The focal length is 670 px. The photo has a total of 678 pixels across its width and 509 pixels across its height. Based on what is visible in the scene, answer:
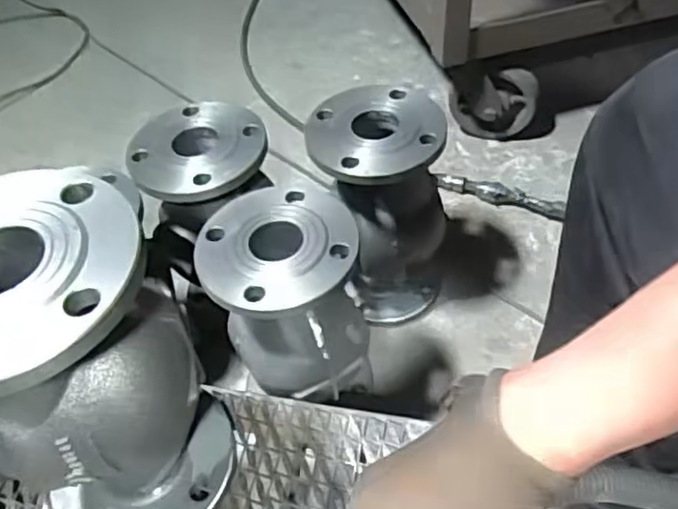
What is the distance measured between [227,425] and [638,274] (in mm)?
356

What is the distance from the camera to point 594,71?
4.326ft

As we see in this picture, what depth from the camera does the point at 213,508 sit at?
553mm

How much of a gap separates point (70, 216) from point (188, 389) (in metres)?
0.136

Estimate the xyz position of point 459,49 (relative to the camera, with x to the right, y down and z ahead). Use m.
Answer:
(0.173, -0.294, 0.958)

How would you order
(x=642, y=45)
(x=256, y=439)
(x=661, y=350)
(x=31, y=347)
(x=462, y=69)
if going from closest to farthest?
(x=661, y=350)
(x=31, y=347)
(x=256, y=439)
(x=462, y=69)
(x=642, y=45)

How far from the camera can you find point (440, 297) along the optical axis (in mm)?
911

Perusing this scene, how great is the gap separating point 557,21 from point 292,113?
46.1cm

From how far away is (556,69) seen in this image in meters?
1.289

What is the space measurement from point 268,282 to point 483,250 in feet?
1.510

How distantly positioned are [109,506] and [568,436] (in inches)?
15.74

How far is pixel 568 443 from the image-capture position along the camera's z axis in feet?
0.980

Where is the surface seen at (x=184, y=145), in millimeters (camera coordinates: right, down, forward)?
(-172, -121, 741)

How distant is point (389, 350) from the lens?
0.867 metres

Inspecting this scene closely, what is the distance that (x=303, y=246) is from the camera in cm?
61.9

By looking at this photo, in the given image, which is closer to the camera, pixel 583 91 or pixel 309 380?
pixel 309 380

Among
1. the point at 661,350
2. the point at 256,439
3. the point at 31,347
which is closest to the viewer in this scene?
the point at 661,350

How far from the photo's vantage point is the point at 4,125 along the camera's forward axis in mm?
1145

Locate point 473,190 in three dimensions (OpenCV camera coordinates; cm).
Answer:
(20.7, -9.9, 102.8)

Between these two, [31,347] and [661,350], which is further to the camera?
[31,347]

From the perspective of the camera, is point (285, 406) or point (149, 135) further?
point (149, 135)

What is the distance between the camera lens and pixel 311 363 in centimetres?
66.6

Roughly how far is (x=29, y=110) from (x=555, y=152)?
90.0 cm
